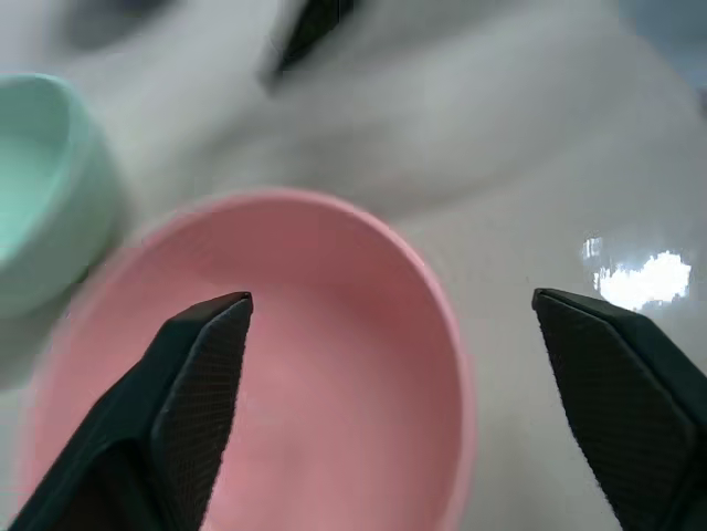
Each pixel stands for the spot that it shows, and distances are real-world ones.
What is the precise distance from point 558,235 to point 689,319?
0.05 meters

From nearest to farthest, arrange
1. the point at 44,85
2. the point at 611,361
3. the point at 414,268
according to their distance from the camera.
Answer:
the point at 611,361 → the point at 414,268 → the point at 44,85

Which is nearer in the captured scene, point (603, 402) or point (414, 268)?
point (603, 402)

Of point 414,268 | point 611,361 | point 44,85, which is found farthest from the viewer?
point 44,85

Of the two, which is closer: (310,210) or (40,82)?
(310,210)

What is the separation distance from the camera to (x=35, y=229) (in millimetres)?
178

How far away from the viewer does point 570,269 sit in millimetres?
170

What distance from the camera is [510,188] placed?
7.48 inches

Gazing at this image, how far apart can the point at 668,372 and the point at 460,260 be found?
11.8 centimetres

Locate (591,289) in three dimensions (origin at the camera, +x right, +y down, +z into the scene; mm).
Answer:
(91, 8, 165)

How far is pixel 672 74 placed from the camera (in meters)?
0.19

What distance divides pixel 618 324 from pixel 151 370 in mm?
76

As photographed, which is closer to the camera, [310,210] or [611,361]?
[611,361]

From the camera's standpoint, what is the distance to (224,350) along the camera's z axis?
0.271 ft

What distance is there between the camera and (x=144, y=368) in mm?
65

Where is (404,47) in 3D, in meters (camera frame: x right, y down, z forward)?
(0.027, -0.116, 0.229)

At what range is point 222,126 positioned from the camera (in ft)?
0.79

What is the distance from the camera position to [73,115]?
192 mm

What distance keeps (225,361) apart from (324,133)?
163 mm

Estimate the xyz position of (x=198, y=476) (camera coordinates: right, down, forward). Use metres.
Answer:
(-0.025, 0.033, 0.068)

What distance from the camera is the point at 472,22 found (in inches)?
8.96

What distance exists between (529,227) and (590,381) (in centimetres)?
11.3

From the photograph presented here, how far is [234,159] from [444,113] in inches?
4.31
